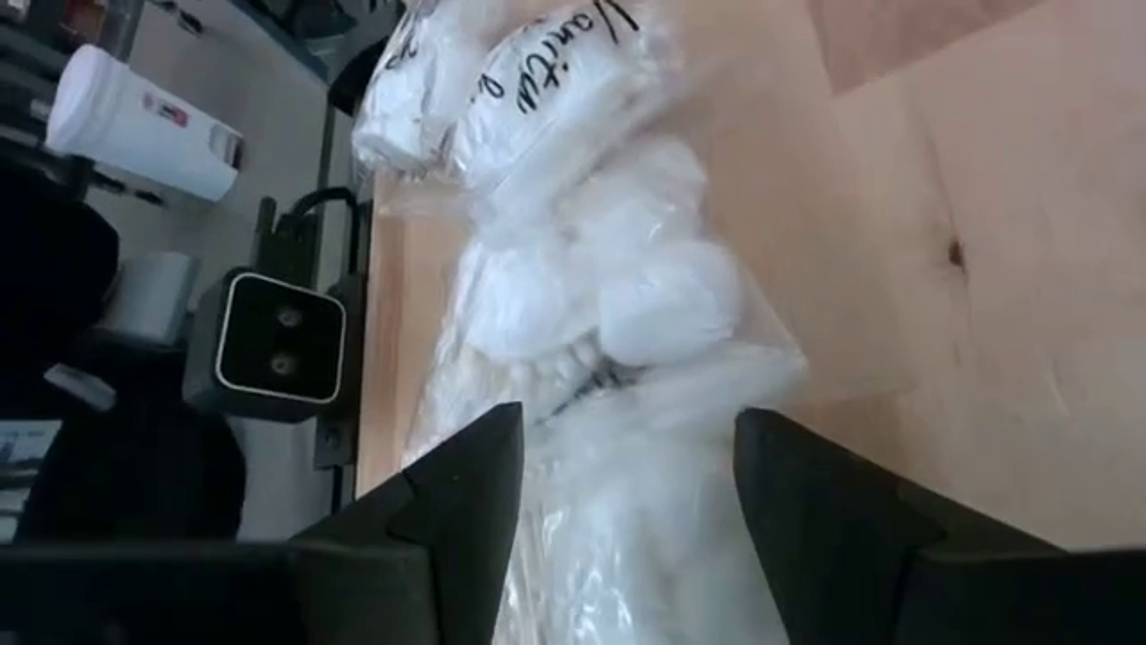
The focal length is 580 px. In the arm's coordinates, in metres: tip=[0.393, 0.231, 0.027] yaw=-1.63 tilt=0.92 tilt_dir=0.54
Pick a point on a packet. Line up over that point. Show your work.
Packet: at (616, 387)
Spot straight below the gripper: (665, 432)
Gap right in the picture: about -0.009 m
Gap up in the picture: about 0.011 m
Picture right, in the arm's axes = (cos(yaw), sin(yaw)) = (cos(-1.63), sin(-1.63)) = (-0.059, -0.998)
Picture up, in the arm's axes = (-sin(yaw), cos(yaw)) = (0.998, -0.059)
Move = gap right * picture right + gap up * picture up = -0.009 * (-0.059, -0.998) + 0.011 * (0.998, -0.059) = (0.012, 0.008) m
New position = tip + move = (0.393, 0.231) + (0.012, 0.008) = (0.405, 0.239) m
Distance to move = sqrt(0.012^2 + 0.008^2) = 0.014 m
Lined up to begin with (within 0.02 m)? 0.014 < 0.02, so yes
